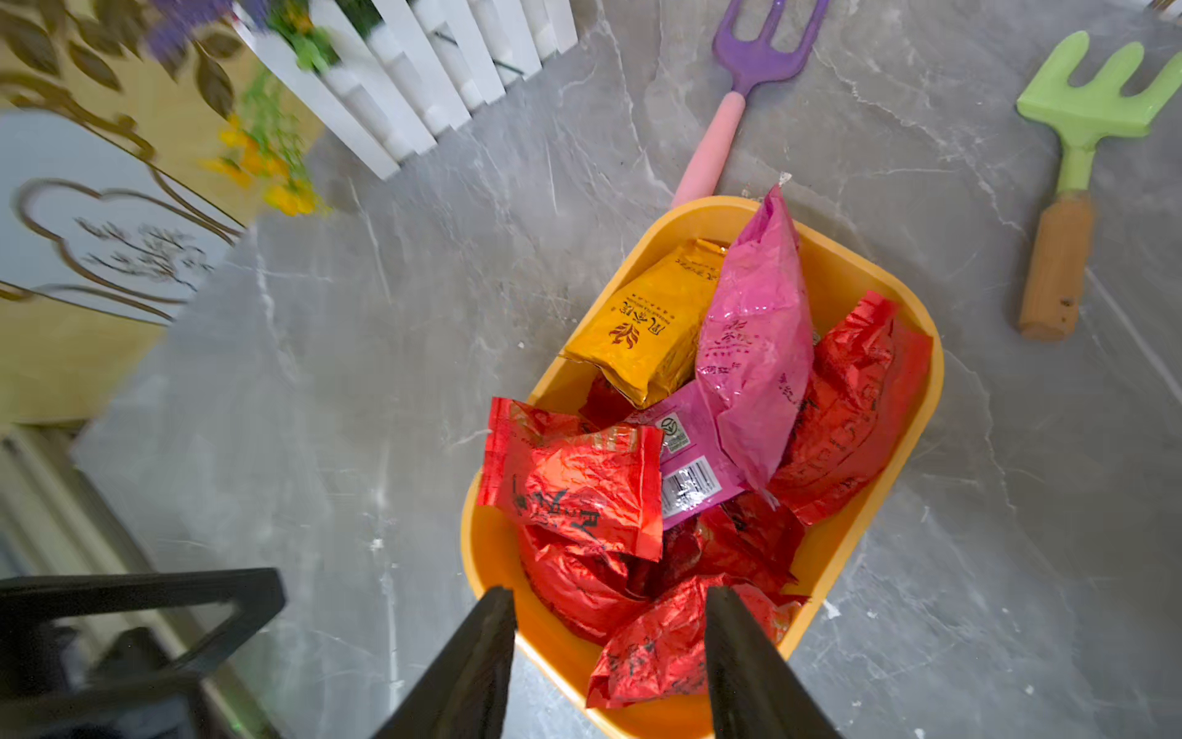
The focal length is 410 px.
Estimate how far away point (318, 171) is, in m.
0.369
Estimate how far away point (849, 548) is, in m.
0.184
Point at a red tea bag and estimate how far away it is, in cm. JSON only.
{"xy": [568, 478], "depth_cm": 18.6}
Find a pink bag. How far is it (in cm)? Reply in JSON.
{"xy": [757, 329], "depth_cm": 16.3}
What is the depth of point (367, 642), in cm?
27.4
